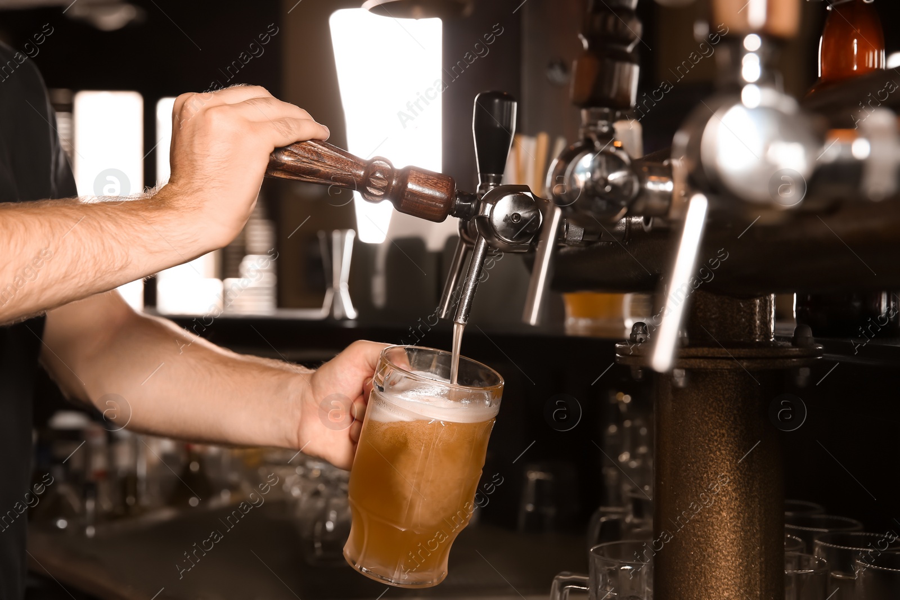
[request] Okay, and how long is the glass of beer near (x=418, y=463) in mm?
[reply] 167 millimetres
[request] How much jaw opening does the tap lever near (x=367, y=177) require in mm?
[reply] 27 millimetres
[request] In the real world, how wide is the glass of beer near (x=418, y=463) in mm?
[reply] 88 millimetres
